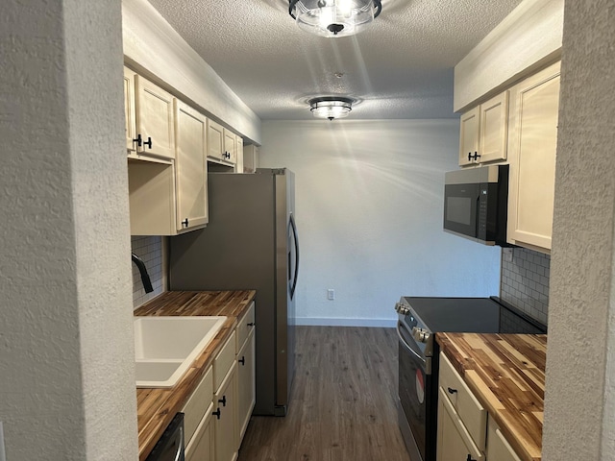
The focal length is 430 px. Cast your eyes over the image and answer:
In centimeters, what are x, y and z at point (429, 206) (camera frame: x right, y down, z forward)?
(135, -26, 479)

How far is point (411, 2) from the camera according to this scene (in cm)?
179

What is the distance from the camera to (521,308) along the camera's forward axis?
252 cm

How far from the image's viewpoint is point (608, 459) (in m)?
0.66

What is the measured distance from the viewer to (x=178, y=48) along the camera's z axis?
7.03 feet

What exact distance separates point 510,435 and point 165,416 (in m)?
1.03

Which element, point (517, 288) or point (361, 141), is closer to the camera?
point (517, 288)

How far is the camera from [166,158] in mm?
2117

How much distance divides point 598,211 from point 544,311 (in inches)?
72.3

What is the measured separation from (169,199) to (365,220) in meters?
2.97

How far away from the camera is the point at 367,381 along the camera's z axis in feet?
11.7

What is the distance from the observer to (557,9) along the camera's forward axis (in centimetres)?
159

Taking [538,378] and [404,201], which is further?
[404,201]

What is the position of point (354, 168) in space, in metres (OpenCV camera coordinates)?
(0.52, -0.69, 4.80)

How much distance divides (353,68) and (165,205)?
4.76 feet

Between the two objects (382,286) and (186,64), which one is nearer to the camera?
(186,64)

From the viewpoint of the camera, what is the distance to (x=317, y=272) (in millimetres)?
4941

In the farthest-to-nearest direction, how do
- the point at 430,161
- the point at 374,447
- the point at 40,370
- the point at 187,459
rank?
the point at 430,161 > the point at 374,447 > the point at 187,459 > the point at 40,370

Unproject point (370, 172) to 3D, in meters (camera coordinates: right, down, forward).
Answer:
(0.70, -0.65, 4.79)

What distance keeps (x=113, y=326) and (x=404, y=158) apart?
432 cm

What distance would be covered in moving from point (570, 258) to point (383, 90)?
9.36 feet

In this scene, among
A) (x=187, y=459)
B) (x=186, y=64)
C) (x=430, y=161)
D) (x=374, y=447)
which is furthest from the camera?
(x=430, y=161)

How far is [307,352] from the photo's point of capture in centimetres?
418
